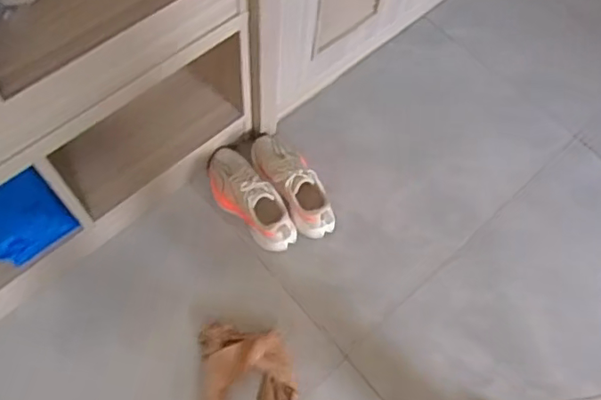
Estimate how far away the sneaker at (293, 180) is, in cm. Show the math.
Edges: (261, 134), (328, 234)
Actual size across the line of sight ≈ 26.0 cm
Size in the image = √((328 - 261)² + (234 - 134)²) = 120 px
Focal length ≈ 550 px
Depth = focal length · actual size / size in the image = 550 · 26.0 / 120 = 119.2 cm
